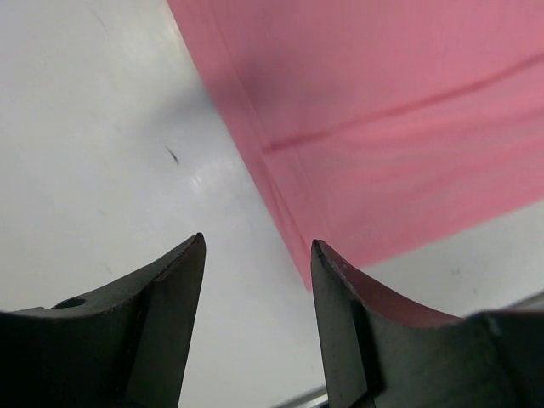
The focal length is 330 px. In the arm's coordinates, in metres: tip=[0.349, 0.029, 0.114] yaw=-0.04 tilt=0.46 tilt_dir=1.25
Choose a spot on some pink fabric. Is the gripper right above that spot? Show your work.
Pink fabric: at (384, 119)
Where the gripper would land: (245, 169)
Gap right in the picture ≈ 0.103 m
Gap up in the picture ≈ 0.034 m
Picture right, in the arm's axes = (cos(yaw), sin(yaw)) = (cos(-0.04), sin(-0.04)) = (0.999, -0.040)
Picture up, in the arm's axes = (-sin(yaw), cos(yaw)) = (0.040, 0.999)
Move = gap right × picture right + gap up × picture up = 0.103 × (0.999, -0.040) + 0.034 × (0.040, 0.999) = (0.104, 0.030) m
Target = tip + move = (0.349, 0.029) + (0.104, 0.030) = (0.453, 0.059) m
Length of the move = √(0.104² + 0.030²) = 0.108 m
Lined up (within 0.02 m)? 0.108 ≥ 0.02, so no
